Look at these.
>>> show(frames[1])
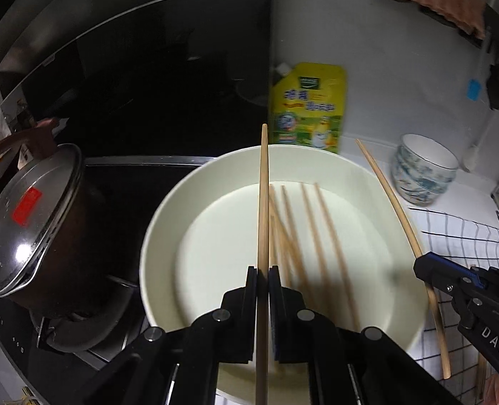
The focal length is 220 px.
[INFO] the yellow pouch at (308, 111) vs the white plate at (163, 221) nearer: white plate
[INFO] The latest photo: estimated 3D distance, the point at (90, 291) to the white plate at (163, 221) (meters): 0.111
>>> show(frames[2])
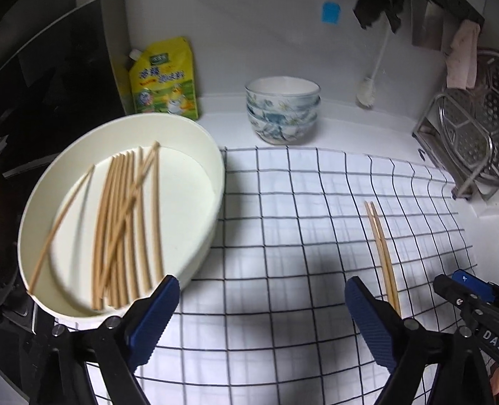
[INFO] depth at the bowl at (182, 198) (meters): 0.261
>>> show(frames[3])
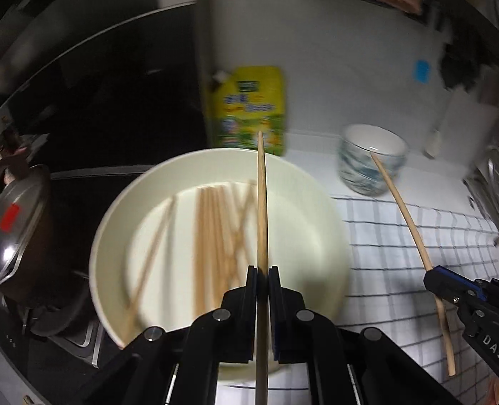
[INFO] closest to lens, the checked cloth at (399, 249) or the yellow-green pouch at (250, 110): checked cloth
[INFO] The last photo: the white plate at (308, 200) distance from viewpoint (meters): 0.277
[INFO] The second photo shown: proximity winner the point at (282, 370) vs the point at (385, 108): point at (282, 370)
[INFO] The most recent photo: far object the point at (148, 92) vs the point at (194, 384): point at (148, 92)
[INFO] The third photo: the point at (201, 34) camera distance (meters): 0.239
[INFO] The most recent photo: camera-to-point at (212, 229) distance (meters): 0.284
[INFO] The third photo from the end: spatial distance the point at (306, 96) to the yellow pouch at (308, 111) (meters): 0.025
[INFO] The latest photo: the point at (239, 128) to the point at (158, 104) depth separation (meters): 0.078
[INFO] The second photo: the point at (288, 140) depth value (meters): 0.339
